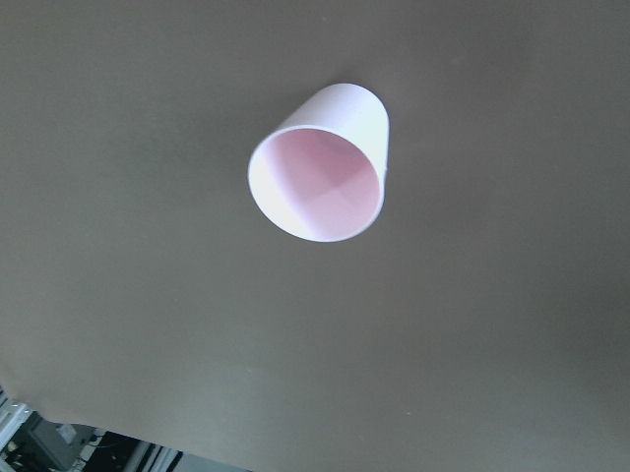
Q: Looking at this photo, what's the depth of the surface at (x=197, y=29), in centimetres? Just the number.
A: 30.8
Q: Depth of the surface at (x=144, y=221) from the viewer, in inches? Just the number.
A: 17.5
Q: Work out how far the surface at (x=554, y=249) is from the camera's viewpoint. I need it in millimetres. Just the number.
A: 340
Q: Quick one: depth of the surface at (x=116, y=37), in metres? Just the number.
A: 0.329
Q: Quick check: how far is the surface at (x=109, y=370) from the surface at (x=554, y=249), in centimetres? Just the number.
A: 58.8
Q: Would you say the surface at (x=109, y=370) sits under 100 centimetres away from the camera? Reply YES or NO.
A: YES
